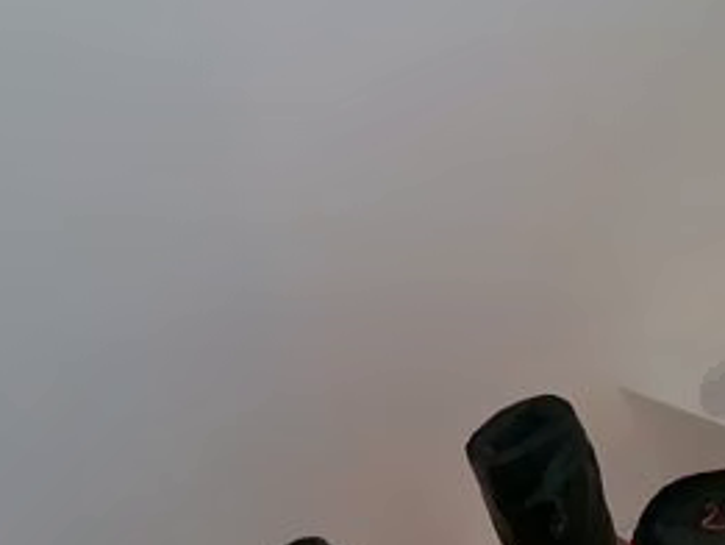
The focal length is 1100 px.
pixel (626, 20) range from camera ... 0.566 m
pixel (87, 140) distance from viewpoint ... 0.478 m
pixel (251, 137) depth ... 0.503 m
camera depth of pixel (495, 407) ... 0.569 m
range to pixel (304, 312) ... 0.522 m
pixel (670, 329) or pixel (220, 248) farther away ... Pixel (670, 329)
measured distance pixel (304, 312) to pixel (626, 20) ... 0.227 m
